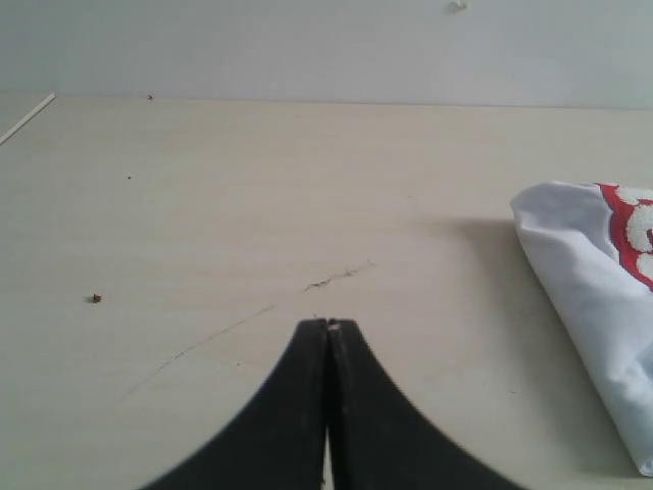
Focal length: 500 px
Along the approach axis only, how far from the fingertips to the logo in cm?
27.2 cm
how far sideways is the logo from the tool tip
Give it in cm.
23.6 cm right
